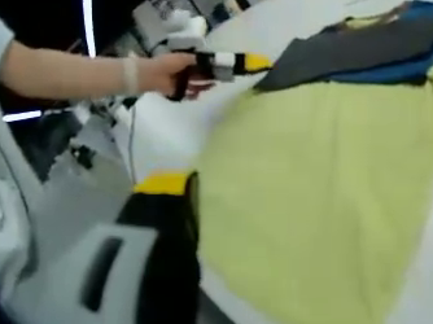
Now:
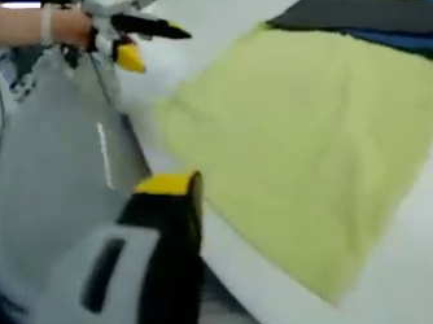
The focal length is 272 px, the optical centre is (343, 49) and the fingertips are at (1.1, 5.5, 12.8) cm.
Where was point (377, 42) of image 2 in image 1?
[362, 81]
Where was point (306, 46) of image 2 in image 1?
[293, 103]
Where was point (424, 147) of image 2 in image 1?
[429, 186]
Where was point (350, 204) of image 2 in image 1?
[359, 264]
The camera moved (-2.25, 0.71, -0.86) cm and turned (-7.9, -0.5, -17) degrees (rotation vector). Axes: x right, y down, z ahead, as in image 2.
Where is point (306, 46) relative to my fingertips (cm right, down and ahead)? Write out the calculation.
Same point in image 1: (293, 103)
Lens distortion: too large to triangulate
Estimated depth ~ 37.1 cm
Right of the camera = (x - centre x) * depth / focal length = (306 - 343) * 37.1 / 272 = -5.0 cm
Down from the camera = (y - centre y) * depth / focal length = (46 - 49) * 37.1 / 272 = -0.4 cm
From the fingertips = (right, down, depth) - fingertips = (-5.0, -0.4, 37.1) - (1.1, 5.5, 12.8) = (-6.1, -5.9, 24.3) cm
Would the fingertips close on that exact spot? no
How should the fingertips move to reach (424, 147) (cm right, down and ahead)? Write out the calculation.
Same point in image 1: (429, 186)
Lens distortion: too large to triangulate
Estimated depth ~ 19.3 cm
Right of the camera ~ 6.3 cm
Down from the camera ~ 7.5 cm
From the fingertips = (right, down, depth) - fingertips = (6.3, 7.5, 19.3) - (1.1, 5.5, 12.8) = (5.2, 2.0, 6.5) cm
Would the fingertips close on that exact spot? no
